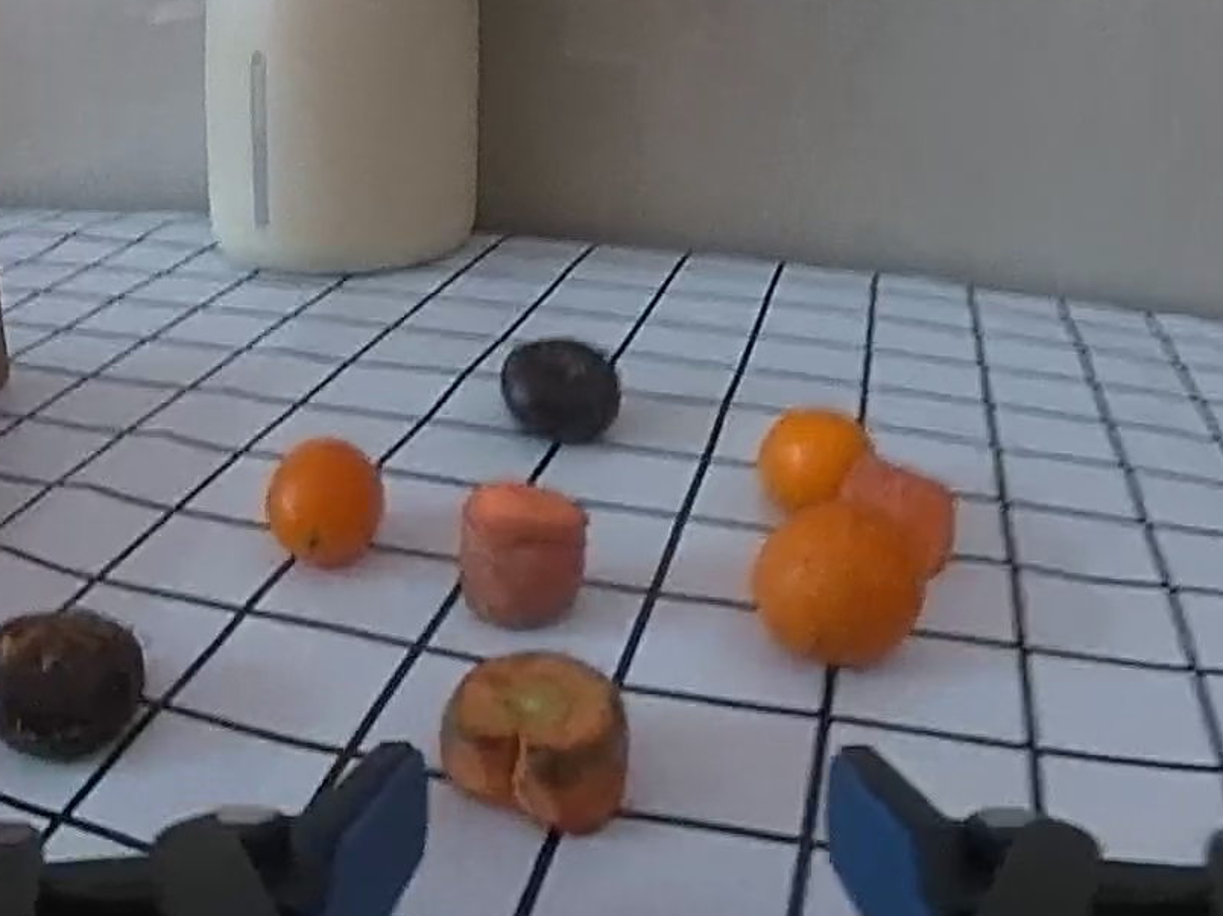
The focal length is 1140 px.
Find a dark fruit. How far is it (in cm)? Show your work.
Location: (553, 382)
Edge pixels: (502, 391), (620, 391)
Apparent size = 620 − 502 = 118 px
True size ≈ 3.7 cm
Depth = focal length × true size ÷ apparent size = 1140 × 3.7 ÷ 118 = 35.7 cm
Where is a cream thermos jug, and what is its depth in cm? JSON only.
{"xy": [342, 25], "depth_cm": 45.1}
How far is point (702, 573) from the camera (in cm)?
29.5
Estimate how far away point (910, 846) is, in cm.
9.9
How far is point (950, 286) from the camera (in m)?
0.533
